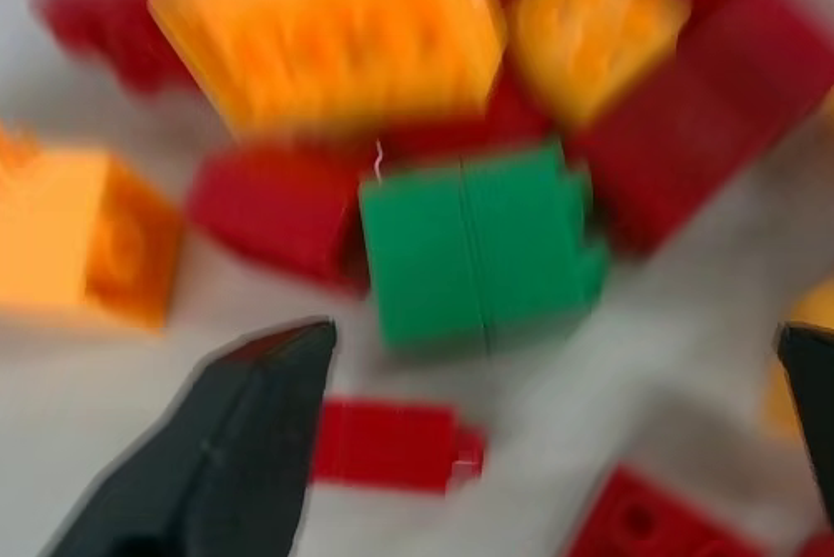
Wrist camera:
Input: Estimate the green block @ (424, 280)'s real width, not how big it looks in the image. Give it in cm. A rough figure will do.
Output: 2 cm
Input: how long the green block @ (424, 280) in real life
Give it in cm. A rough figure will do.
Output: 3 cm
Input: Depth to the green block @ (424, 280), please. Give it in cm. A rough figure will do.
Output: 12 cm
